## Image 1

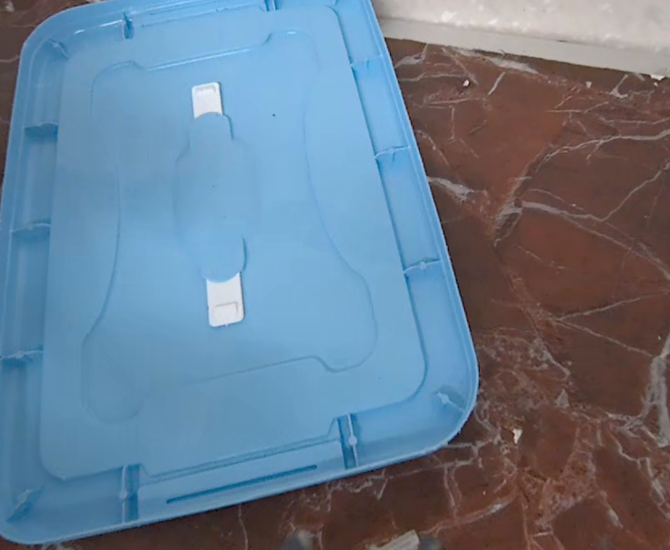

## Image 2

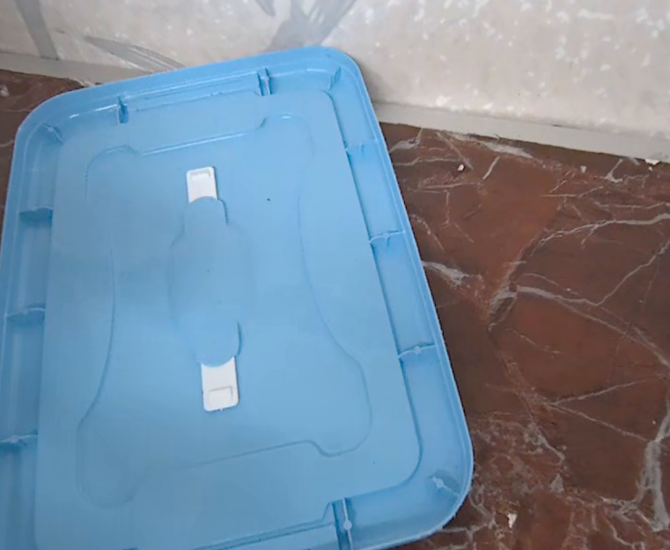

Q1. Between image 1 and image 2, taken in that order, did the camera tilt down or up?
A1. up

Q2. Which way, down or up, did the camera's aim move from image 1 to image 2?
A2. up

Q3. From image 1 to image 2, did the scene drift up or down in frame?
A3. down

